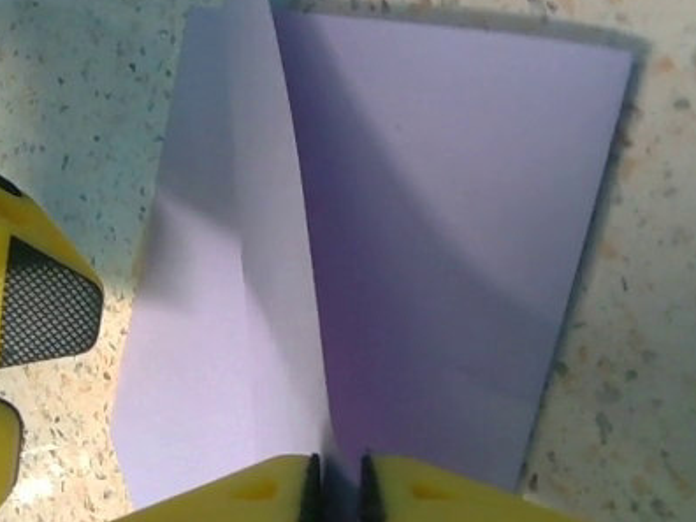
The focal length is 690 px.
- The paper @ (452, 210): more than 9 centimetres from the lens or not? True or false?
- true
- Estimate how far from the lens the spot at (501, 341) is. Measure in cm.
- That's 11.0 centimetres.
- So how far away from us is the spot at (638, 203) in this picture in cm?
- Its depth is about 9.7 centimetres.
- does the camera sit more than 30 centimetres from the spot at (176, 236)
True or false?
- false
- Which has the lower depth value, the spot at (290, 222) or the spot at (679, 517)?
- That's the spot at (679, 517).
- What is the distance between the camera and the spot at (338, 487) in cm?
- Around 9.3 centimetres.
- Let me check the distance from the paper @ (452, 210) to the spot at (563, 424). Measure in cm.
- Around 3.7 centimetres.
